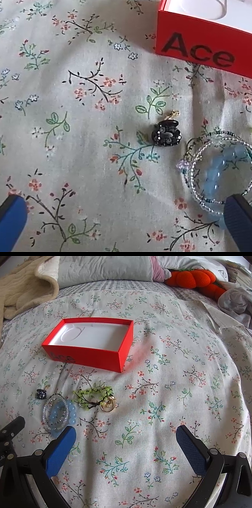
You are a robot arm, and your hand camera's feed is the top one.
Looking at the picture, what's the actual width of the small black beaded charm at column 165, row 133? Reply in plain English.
Side to side, the width of the small black beaded charm at column 165, row 133 is about 24 mm.

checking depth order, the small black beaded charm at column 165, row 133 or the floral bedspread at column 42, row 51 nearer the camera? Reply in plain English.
In the depth comparison of the small black beaded charm at column 165, row 133 and the floral bedspread at column 42, row 51, the closer one is the small black beaded charm.

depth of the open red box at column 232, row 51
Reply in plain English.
In camera coordinates, the open red box at column 232, row 51 has a depth of 191 mm.

